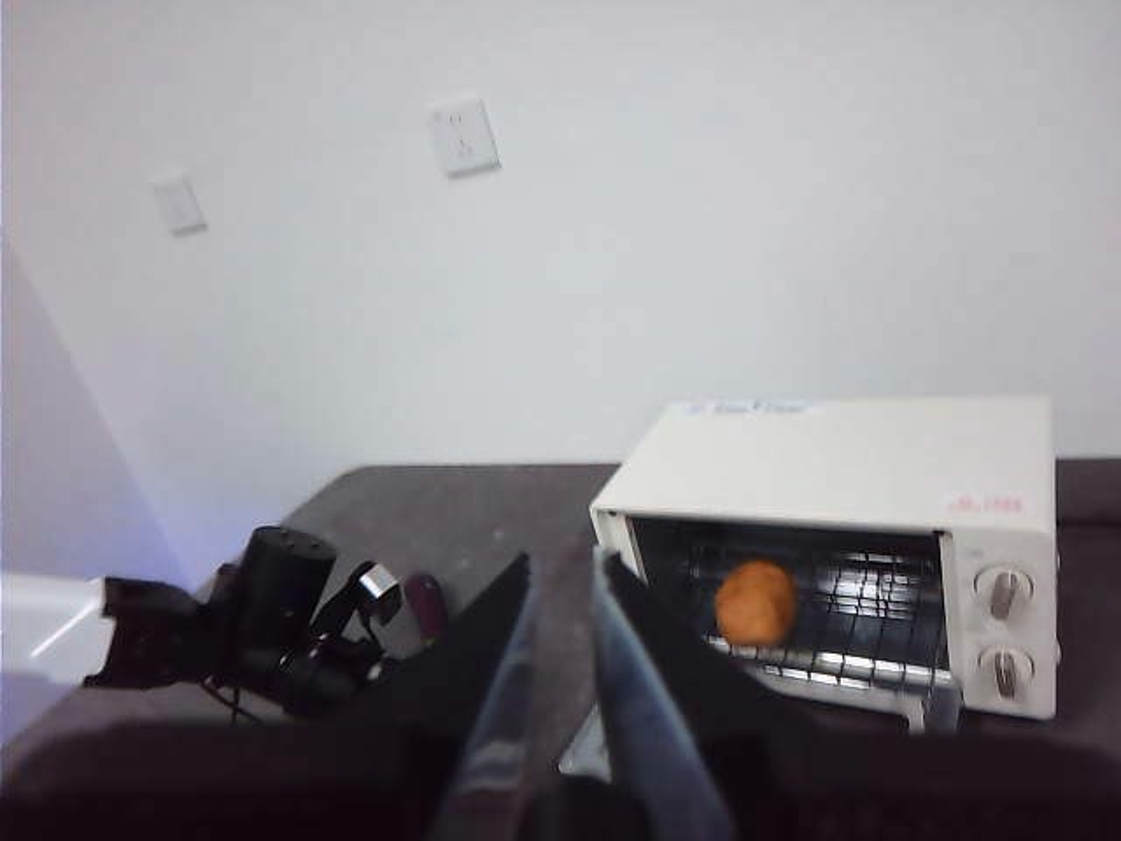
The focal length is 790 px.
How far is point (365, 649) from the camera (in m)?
0.595
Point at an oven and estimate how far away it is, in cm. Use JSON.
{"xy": [841, 459], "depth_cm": 67.7}
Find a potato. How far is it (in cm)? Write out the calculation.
Pixel: (757, 601)
Edges: (755, 559), (755, 647)
Apparent size = 647 - 559 = 88 px
Real size ≈ 7.7 cm
Depth = focal length * real size / apparent size = 790 * 7.7 / 88 = 69.1 cm
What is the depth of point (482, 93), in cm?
100.9
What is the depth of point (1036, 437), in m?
0.638
